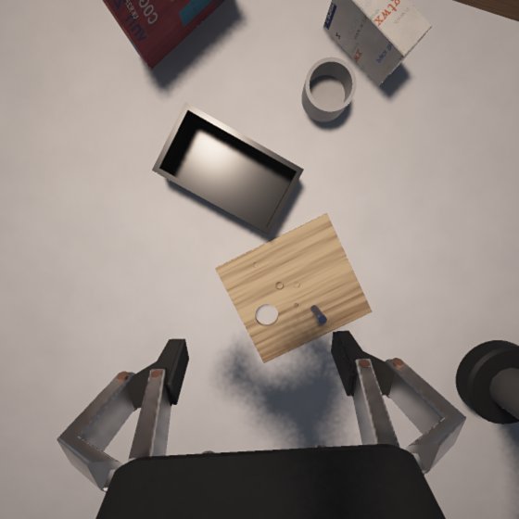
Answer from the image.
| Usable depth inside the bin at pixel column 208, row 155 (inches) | 1.1 inches |
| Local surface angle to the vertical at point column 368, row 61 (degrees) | 0 deg |
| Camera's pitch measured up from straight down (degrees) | 6 deg |
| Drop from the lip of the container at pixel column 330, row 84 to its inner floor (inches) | 0.8 inches |
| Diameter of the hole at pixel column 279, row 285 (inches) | 0.4 inches |
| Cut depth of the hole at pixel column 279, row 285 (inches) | 0.3 inches |
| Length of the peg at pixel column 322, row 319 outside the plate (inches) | 1.4 inches |
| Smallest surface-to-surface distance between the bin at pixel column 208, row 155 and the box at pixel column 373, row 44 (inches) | 4.8 inches |
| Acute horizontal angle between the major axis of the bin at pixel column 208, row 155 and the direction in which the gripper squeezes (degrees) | 31 deg |
